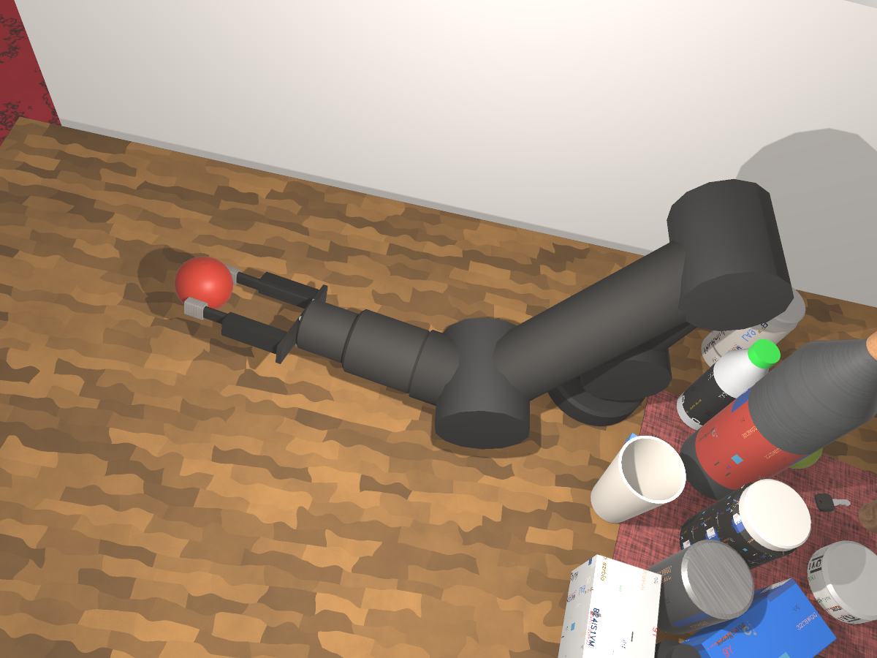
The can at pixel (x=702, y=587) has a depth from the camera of 68 centimeters.
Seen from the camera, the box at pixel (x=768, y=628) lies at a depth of 70 centimeters.
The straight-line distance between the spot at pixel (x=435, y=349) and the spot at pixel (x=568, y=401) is 21 centimeters.
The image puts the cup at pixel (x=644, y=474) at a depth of 79 centimeters.
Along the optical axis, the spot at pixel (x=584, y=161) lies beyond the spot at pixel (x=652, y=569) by 26 centimeters.
